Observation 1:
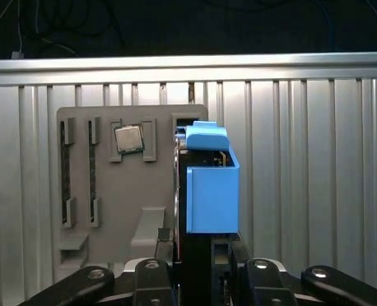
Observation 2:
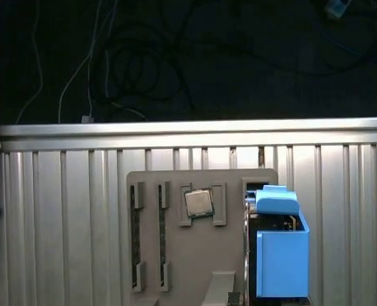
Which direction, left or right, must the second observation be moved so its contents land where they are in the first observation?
Left.
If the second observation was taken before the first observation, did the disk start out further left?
No.
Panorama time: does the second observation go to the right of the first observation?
No.
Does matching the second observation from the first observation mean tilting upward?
Yes.
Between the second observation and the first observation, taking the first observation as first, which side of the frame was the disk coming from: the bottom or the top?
The top.
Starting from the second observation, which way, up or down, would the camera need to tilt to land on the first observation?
Down.
